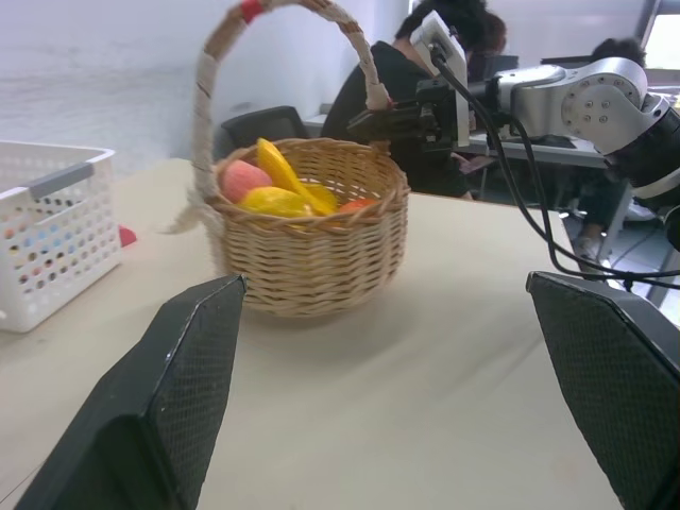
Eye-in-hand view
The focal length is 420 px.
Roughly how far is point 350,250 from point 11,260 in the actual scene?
Approximately 0.296 m.
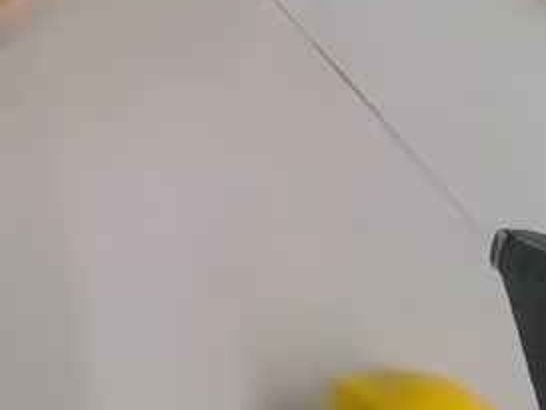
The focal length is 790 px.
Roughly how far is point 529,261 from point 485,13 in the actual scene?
Approximately 0.297 m.
